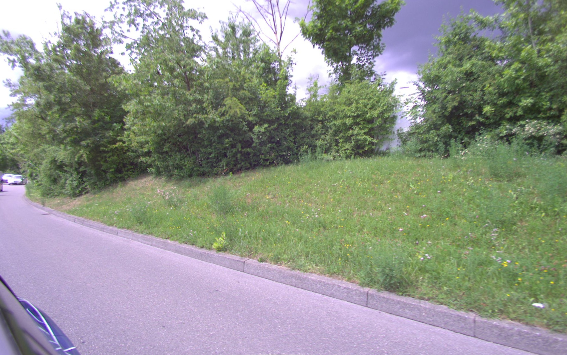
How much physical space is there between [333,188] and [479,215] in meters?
3.13

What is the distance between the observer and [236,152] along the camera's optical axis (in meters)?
10.6

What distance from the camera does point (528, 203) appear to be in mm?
4548

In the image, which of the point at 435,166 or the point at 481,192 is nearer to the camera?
the point at 481,192

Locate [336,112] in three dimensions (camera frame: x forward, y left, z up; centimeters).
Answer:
(1115, -216, 233)

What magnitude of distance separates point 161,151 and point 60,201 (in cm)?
847

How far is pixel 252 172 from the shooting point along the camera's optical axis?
10.5 meters

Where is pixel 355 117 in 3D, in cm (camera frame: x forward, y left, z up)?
(1058, -275, 205)

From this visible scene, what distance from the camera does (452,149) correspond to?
8.53 metres

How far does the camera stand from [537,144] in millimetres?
6892

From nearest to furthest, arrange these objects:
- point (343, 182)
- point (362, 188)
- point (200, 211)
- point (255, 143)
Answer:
point (362, 188)
point (343, 182)
point (200, 211)
point (255, 143)

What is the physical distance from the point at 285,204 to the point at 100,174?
482 inches

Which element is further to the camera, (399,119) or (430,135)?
(399,119)

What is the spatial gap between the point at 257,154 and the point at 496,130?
7149mm

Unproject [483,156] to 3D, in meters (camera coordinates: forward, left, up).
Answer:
(6.84, -4.74, 0.45)

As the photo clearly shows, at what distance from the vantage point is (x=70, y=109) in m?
13.9

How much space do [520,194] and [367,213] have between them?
2.32 m

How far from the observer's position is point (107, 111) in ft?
47.9

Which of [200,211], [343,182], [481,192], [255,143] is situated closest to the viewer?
[481,192]

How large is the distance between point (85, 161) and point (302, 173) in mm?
11554

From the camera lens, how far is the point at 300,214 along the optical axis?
6163 millimetres

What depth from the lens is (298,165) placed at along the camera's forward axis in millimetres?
10538

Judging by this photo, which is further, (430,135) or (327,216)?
(430,135)
